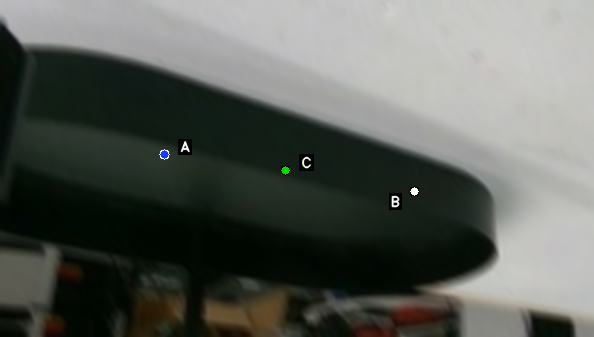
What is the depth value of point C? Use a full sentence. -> The distance between the lens and point C is 26.4 cm.
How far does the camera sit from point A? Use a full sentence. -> From the viewpoint of this photo, point A is 32.1 cm away.
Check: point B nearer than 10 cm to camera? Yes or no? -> No
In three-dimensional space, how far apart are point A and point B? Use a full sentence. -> The direct distance between point A and point B works out to 12.1 cm.
